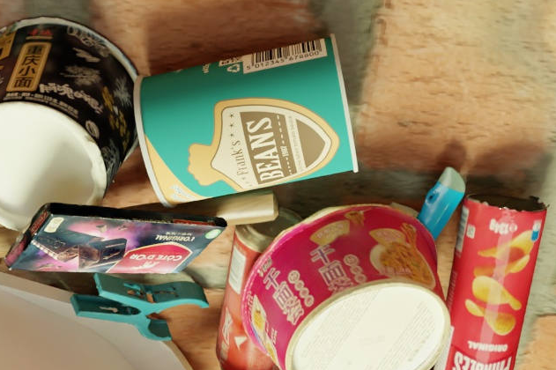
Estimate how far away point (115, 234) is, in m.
0.590
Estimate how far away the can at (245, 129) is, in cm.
59.5
